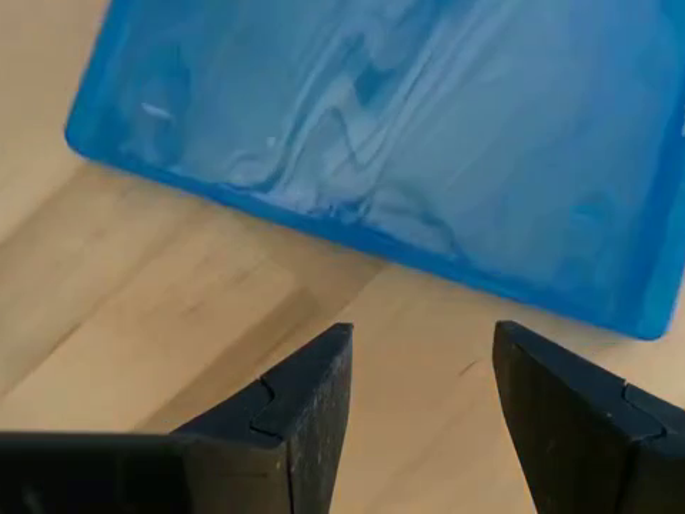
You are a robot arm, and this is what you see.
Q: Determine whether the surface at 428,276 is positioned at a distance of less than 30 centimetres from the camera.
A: yes
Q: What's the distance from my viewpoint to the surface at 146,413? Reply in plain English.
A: From the lens, the surface at 146,413 is about 12.8 centimetres away.
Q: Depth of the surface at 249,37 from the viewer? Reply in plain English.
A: The camera depth at the surface at 249,37 is 12.9 centimetres.
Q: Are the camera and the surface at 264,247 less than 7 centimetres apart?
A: no
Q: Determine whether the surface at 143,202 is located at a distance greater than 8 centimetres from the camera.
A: yes
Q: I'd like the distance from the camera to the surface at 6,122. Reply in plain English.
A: From the lens, the surface at 6,122 is about 13.0 centimetres away.
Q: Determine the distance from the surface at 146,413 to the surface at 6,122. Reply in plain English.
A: As the crow flies, the surface at 146,413 to the surface at 6,122 is 8.8 centimetres.
